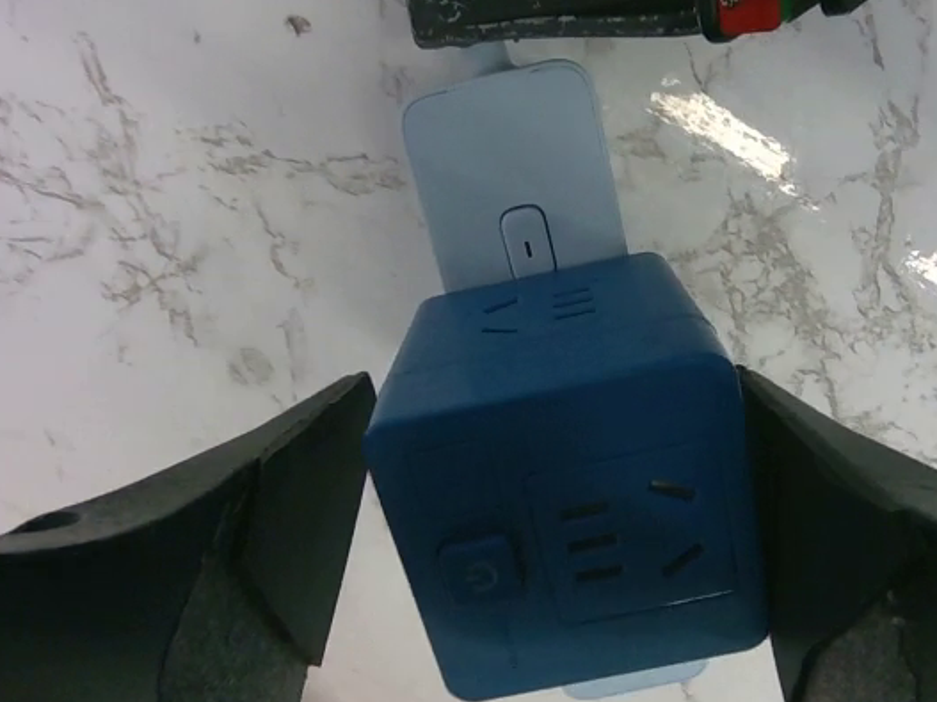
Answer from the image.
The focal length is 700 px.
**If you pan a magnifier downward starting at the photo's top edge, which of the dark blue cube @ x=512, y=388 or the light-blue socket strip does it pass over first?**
The light-blue socket strip.

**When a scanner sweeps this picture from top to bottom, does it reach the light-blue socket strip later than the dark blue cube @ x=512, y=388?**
No.

